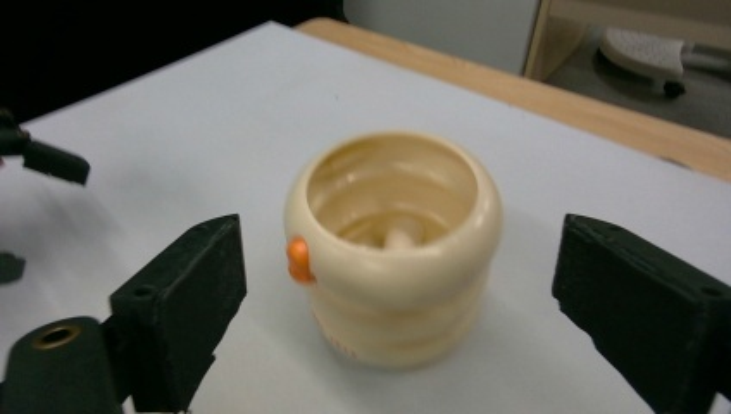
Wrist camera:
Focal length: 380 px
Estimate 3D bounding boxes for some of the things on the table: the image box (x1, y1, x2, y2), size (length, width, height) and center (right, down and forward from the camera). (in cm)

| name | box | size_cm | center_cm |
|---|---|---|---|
| cream ceramic cup | [284, 131, 502, 367] | [9.3, 9.1, 9.8] | [1.7, 2.9, 20.3] |

